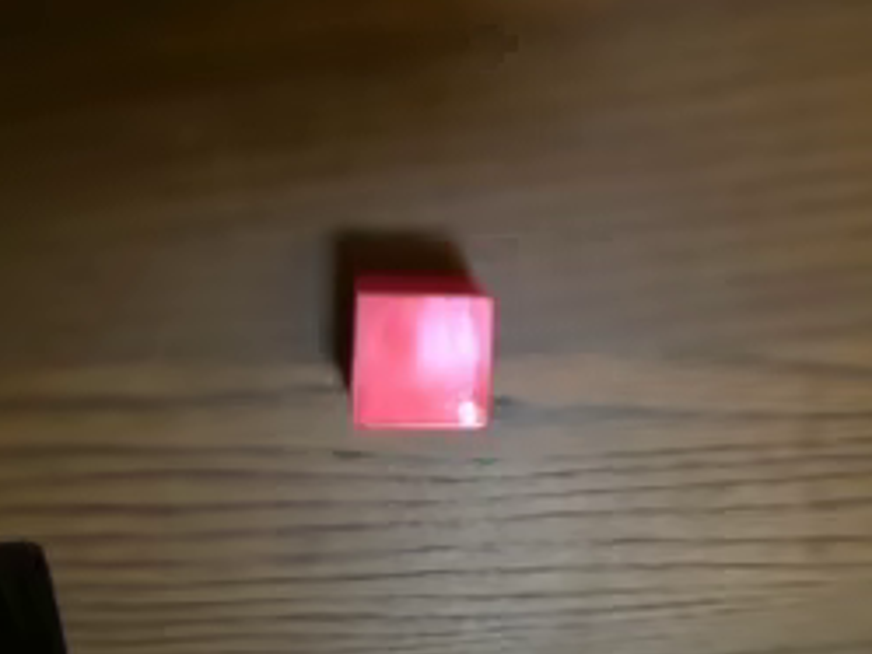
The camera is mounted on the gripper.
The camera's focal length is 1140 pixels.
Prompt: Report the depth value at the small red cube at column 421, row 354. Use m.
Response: 0.222 m

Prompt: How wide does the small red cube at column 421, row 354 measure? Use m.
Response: 0.027 m

